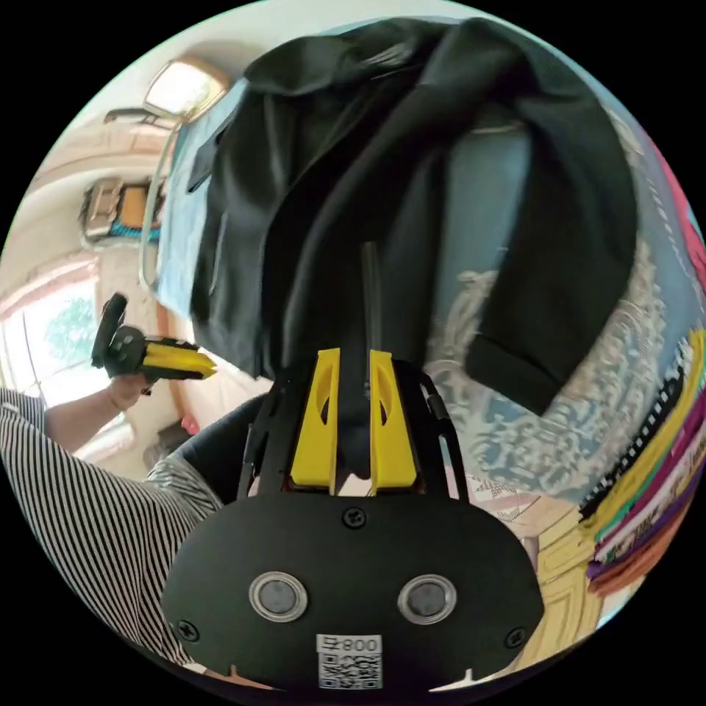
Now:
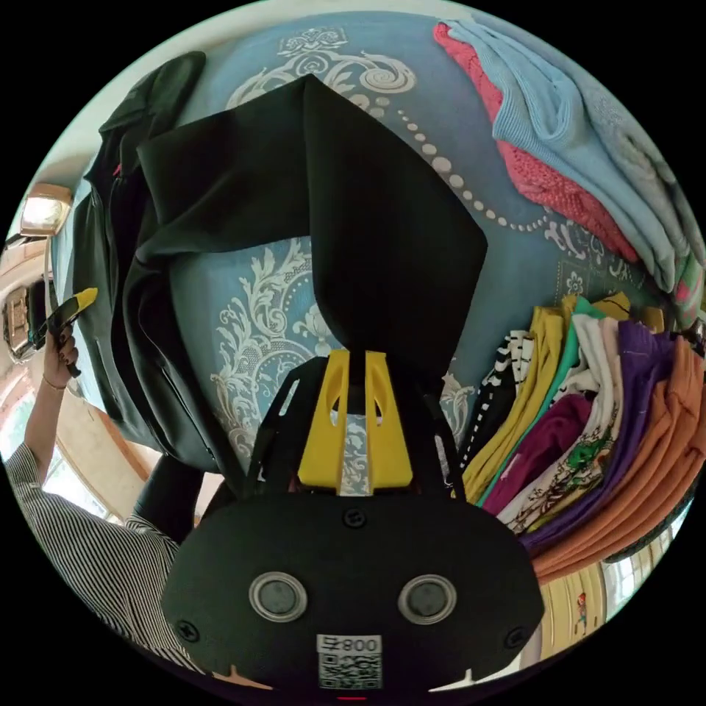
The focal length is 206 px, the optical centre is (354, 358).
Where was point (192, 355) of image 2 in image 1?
[446, 240]
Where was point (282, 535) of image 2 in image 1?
on the gripper
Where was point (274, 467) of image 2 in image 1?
on the gripper
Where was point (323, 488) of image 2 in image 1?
on the gripper
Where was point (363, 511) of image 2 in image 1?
on the gripper
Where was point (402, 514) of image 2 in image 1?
on the gripper
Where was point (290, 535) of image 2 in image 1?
on the gripper
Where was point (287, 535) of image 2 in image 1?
on the gripper
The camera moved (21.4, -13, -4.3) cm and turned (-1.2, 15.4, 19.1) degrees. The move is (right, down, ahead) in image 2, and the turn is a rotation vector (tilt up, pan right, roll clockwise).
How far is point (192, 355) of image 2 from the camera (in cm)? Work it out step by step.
Same point in image 1: (446, 240)
Lens distortion: too large to triangulate
Depth ~ 22.3 cm
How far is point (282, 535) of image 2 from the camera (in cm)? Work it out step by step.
Same point in image 1: it moves with the camera, so can't triangulate
Depth ~ 3.8 cm
